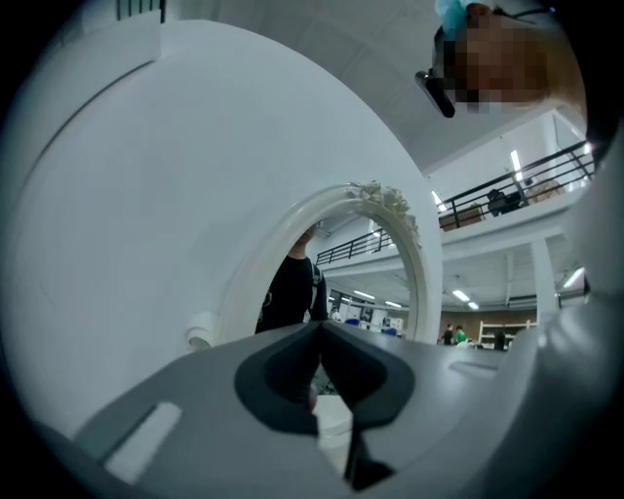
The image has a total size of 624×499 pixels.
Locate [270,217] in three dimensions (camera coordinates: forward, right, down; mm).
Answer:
(239, -77, -53)

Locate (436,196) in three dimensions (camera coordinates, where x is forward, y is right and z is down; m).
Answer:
(3.844, 3.899, -1.728)

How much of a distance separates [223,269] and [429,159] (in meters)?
4.89

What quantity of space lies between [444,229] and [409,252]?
3.15 m

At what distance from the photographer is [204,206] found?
0.647 ft

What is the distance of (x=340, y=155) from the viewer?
361mm

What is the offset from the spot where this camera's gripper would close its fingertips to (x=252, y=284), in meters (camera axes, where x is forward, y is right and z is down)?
(0.083, -0.098, -0.005)

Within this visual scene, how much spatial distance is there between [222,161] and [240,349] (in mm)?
300

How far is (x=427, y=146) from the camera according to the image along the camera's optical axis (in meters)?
2.81

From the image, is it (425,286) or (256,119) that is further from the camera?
(425,286)

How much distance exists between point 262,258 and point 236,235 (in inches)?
2.36

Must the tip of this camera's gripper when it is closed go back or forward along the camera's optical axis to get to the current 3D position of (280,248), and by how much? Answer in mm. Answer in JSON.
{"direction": "forward", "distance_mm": 111}

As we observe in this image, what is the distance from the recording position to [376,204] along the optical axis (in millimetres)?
349

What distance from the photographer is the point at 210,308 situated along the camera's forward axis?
0.587ft

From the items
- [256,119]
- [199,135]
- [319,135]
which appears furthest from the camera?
[319,135]

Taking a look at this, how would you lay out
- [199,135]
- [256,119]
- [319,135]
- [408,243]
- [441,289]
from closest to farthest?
[199,135]
[256,119]
[319,135]
[408,243]
[441,289]

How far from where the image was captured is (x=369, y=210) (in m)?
0.36

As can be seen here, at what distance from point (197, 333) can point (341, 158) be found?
1.553ft

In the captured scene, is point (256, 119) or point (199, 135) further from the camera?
point (256, 119)

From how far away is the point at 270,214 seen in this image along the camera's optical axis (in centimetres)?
24.0

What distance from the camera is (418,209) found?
56.7 cm

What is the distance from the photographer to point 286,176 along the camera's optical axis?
0.881ft

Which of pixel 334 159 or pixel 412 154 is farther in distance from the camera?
pixel 412 154

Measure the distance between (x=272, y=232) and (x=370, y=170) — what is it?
38.5 centimetres

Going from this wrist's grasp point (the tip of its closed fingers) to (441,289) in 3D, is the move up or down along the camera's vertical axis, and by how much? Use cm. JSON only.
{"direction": "down", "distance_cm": 14.0}

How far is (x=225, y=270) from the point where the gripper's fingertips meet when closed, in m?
0.17

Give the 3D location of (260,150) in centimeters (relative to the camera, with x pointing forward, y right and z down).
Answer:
(25.9, -11.4, -20.4)
